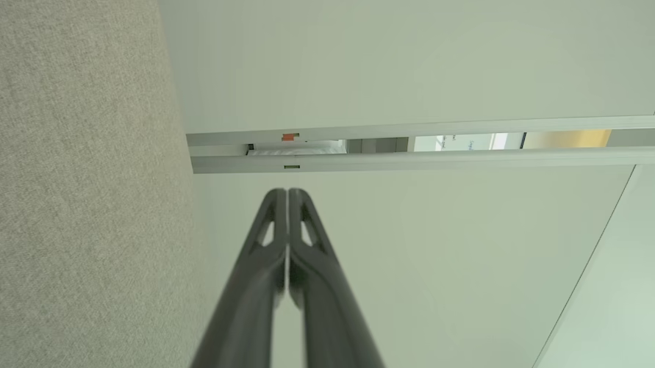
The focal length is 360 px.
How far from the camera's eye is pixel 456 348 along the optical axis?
3.548ft

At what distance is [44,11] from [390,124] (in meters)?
0.62

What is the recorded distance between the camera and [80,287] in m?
0.20

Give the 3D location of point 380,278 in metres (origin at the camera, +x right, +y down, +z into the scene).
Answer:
(0.132, 0.239, 0.939)

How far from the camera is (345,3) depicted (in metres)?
0.60

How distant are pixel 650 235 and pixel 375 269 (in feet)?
2.08

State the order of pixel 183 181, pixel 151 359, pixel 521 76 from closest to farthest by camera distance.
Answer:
pixel 151 359 → pixel 183 181 → pixel 521 76

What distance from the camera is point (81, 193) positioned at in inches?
8.17

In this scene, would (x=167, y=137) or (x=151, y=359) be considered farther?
(x=167, y=137)

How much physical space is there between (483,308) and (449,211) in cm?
34.6

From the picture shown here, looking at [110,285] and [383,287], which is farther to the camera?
[383,287]

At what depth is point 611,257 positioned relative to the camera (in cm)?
93.7

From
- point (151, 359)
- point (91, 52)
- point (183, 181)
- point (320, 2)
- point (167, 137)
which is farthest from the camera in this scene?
point (320, 2)

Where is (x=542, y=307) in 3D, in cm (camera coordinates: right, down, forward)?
(56.1, 32.5, 101.6)

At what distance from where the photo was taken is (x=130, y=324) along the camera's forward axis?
0.859ft

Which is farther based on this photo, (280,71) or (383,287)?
(383,287)

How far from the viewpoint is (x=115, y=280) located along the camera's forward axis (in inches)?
9.55

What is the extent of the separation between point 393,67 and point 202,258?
46.9 centimetres

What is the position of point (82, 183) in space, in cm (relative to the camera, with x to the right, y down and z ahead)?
(-15.6, -0.1, 20.9)

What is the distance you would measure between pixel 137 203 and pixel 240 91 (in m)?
0.44

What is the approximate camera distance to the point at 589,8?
2.097 ft

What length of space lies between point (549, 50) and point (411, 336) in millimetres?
786

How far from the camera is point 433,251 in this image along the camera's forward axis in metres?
0.90
